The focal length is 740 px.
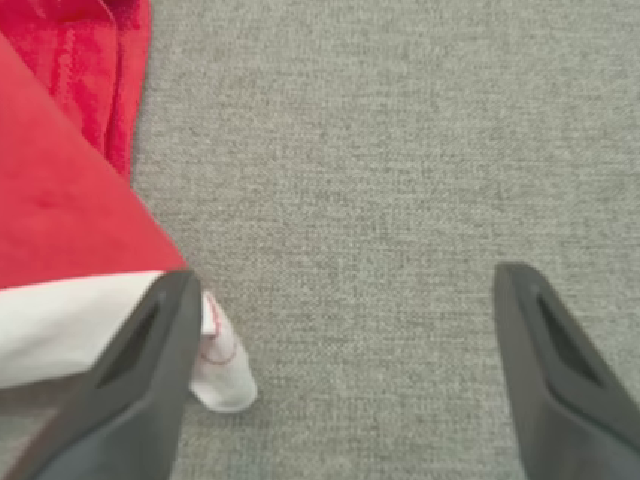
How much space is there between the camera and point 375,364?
5.68 inches

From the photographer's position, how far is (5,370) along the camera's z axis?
13.2 centimetres

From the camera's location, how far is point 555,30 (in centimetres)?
20.3

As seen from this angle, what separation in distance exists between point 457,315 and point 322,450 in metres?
0.04

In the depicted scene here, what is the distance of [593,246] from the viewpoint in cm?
15.9

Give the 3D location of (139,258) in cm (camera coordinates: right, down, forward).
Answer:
(-3.3, 0.4, 13.6)

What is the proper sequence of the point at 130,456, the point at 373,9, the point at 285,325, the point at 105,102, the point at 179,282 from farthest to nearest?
the point at 373,9, the point at 105,102, the point at 285,325, the point at 179,282, the point at 130,456

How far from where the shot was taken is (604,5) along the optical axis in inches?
8.27

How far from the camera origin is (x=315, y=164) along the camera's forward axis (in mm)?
173

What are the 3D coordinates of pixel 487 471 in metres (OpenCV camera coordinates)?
(0.030, 0.042, 0.133)

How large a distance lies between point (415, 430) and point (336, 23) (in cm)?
11.8

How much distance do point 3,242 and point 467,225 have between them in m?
0.10

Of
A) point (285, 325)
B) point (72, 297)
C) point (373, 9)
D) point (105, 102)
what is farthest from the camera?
point (373, 9)

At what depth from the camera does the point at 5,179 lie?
0.15 meters

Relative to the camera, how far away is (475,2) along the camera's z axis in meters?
0.21

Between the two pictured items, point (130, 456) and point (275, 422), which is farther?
point (275, 422)

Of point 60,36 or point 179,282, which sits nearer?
point 179,282

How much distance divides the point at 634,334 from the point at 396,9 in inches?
4.43

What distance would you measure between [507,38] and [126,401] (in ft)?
0.52

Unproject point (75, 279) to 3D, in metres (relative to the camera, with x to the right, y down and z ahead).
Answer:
(-0.044, 0.007, 0.131)

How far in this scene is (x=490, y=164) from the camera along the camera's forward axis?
173 mm

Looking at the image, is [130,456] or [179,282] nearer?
[130,456]

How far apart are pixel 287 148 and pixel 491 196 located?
49 mm
